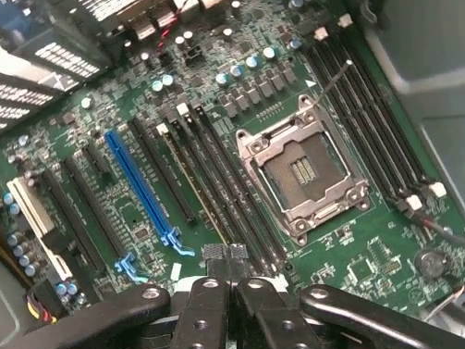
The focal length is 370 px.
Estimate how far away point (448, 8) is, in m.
0.195
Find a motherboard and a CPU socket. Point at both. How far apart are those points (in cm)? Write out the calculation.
Motherboard: pixel (253, 126), depth ≈ 28.4 cm
CPU socket: pixel (300, 163), depth ≈ 28.2 cm
Difference in the image plane ≈ 4.6 cm
Depth difference = 28.4 − 28.2 = 0.2 cm
Total distance = √(difference in the image plane² + depth difference²) = √(4.6² + 0.2²) = 4.6 cm
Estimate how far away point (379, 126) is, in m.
0.278
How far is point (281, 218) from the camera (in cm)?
28.2
